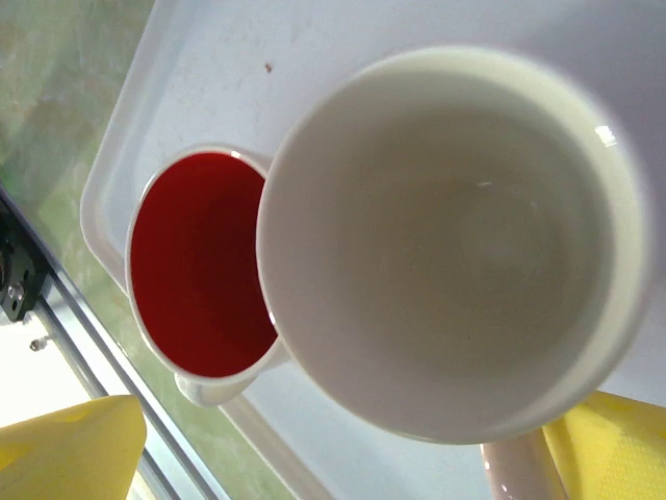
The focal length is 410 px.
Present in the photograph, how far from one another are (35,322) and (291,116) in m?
0.309

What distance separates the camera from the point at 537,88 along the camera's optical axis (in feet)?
0.250

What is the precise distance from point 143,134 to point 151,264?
0.150m

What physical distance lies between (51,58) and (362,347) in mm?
379

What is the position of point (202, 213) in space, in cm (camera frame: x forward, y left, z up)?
(16.6, 5.5, 1.5)

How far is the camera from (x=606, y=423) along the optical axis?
72 millimetres

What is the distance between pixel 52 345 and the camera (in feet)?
1.118

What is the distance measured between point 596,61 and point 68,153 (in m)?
0.357

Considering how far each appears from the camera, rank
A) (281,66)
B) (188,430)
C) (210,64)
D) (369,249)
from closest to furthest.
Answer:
(369,249) → (281,66) → (210,64) → (188,430)

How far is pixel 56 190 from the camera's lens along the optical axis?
13.04 inches

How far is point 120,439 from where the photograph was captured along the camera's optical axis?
0.280 ft

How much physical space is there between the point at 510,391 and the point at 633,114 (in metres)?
0.124

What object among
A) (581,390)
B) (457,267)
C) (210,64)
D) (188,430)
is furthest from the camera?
(188,430)

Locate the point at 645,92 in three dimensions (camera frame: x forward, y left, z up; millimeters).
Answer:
(144, -111, 57)

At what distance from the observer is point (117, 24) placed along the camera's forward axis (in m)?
0.289

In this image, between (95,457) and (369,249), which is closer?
(95,457)

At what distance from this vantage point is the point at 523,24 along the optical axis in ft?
0.533

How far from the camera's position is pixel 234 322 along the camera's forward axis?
0.559ft

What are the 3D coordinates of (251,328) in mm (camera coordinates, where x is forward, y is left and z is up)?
(168, 35, -32)

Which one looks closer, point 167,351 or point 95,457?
point 95,457

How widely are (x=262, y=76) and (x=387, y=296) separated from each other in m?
0.163

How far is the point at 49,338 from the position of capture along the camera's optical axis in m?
0.343

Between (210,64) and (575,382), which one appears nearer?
(575,382)
